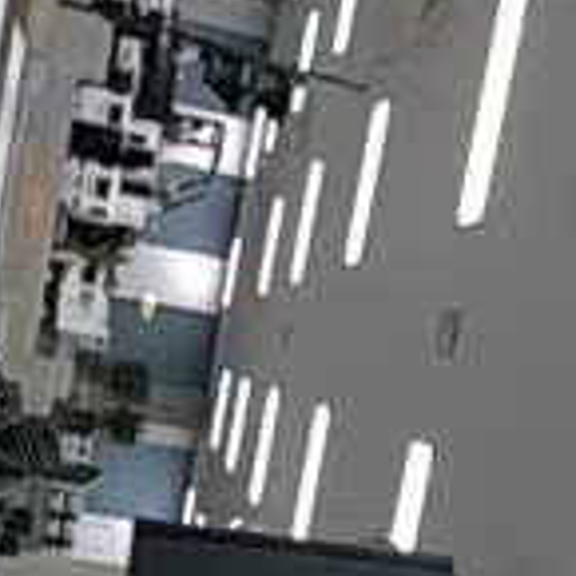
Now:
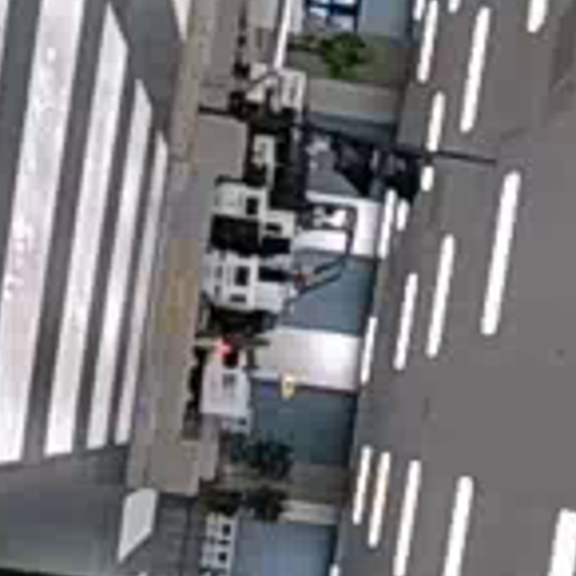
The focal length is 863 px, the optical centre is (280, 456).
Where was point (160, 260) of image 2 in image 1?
[15, 164]
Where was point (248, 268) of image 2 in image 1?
[109, 179]
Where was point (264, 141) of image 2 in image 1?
[130, 43]
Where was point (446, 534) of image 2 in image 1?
[302, 461]
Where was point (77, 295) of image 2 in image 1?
out of view
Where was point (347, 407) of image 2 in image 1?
[208, 329]
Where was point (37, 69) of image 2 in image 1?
out of view
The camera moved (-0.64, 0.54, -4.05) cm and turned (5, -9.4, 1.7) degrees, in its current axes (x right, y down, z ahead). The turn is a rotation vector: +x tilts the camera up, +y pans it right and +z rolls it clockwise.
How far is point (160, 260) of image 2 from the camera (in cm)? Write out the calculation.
Match in image 1: (15, 164)
Lens distortion: small
With the camera's turn undone = (15, 164) rotated by (-5, 9.4, -1.7) degrees = (161, 260)
Disparity in x = 161 - 160 = 1 px, too small to triangulate
Estimated depth ≈ 644.3 cm
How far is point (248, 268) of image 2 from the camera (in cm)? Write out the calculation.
Match in image 1: (109, 179)
Lens distortion: small
With the camera's turn undone = (109, 179) rotated by (-5, 9.4, -1.7) degrees = (248, 267)
Disparity in y = 267 - 268 = -1 px, too small to triangulate
Estimated depth ≈ 853.3 cm
